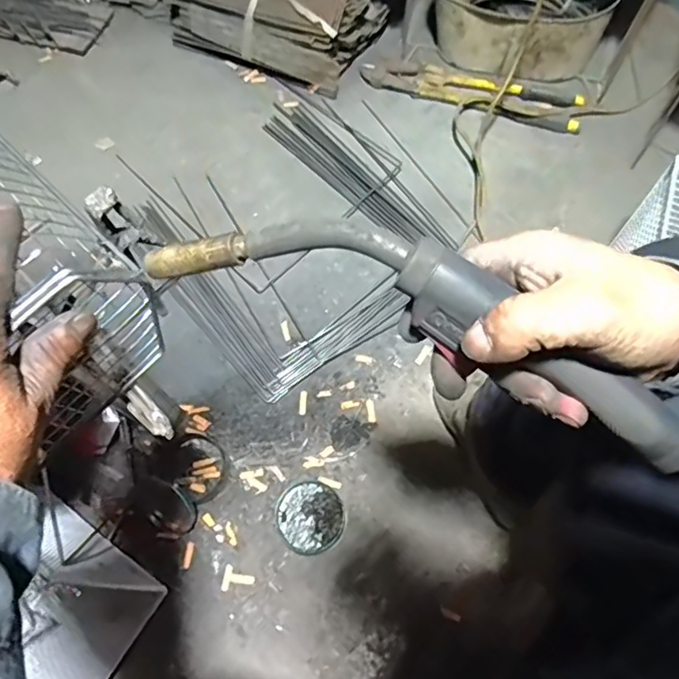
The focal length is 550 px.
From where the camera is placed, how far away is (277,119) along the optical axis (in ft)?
3.473

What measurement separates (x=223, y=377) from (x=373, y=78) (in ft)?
2.109

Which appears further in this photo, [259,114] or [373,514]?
[259,114]

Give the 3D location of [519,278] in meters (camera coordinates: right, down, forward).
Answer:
(0.083, -0.028, 0.254)

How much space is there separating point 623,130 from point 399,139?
41.5 cm

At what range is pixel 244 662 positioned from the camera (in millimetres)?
727

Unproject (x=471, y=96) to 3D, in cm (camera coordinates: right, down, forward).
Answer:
(24.7, -45.7, 103.7)

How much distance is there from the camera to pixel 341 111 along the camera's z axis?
105.9 centimetres

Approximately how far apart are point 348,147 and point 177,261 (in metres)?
0.832

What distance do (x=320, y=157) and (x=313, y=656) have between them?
32.27 inches

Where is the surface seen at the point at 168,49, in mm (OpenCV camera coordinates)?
(-344, -586, 1116)

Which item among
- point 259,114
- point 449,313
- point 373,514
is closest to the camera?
point 449,313

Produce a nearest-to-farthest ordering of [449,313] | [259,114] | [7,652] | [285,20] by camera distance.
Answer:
1. [7,652]
2. [449,313]
3. [285,20]
4. [259,114]

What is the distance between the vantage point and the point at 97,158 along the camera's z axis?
3.429 feet

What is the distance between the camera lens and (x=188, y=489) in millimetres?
798

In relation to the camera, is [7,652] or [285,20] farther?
[285,20]

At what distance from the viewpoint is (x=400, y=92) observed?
1.058 meters

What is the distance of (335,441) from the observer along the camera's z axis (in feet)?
2.743

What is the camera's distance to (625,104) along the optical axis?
1.042 meters

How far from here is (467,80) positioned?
3.424 ft

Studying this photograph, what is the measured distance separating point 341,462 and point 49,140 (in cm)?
83.2

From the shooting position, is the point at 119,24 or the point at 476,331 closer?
the point at 476,331

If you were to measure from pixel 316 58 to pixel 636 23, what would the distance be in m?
0.594
